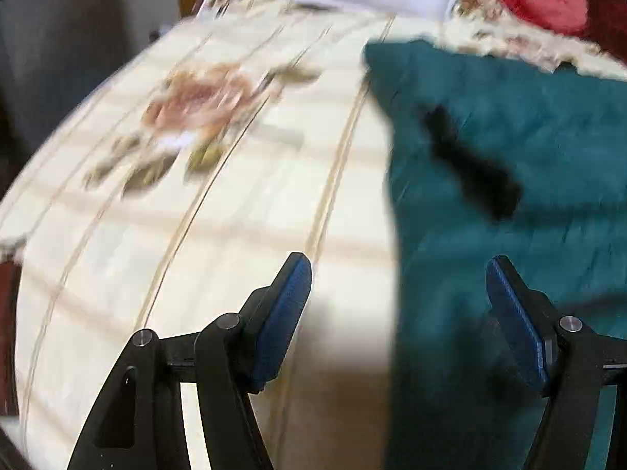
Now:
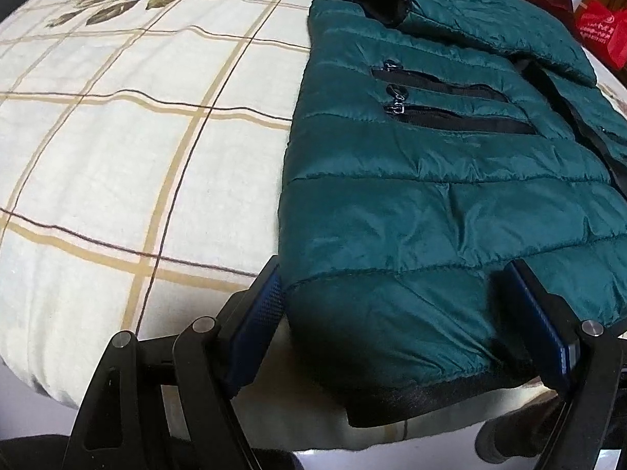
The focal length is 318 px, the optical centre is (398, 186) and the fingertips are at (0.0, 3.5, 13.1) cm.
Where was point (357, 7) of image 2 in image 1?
[452, 181]
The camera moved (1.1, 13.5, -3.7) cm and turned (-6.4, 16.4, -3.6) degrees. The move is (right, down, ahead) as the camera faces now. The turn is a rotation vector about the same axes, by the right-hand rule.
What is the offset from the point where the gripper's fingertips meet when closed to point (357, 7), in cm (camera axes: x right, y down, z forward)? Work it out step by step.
Same point in image 1: (452, 181)
Lens distortion: too large to triangulate
Estimated depth: about 25.9 cm
Right of the camera: about -3.7 cm
Down from the camera: about -16.4 cm
Offset = (right, down, depth) - fingertips = (-3.7, -16.4, 25.9) - (0.0, 3.5, 13.1) = (-3.7, -19.9, 12.8) cm
Is that point where the fingertips would close? no
